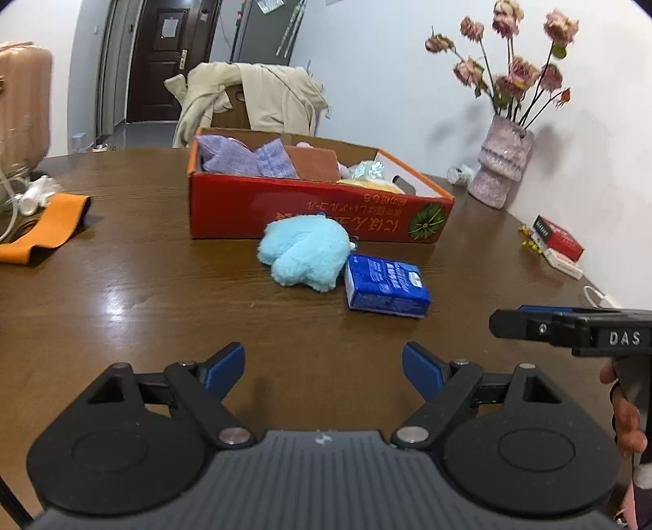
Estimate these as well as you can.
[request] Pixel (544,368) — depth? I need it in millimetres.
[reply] 248 millimetres
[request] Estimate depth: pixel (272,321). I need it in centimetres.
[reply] 23 centimetres
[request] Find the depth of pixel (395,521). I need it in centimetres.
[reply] 4 centimetres
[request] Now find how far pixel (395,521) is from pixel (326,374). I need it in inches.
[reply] 7 inches
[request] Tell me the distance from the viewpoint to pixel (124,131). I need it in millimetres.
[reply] 3025 millimetres
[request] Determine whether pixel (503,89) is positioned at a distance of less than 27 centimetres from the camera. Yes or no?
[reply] no
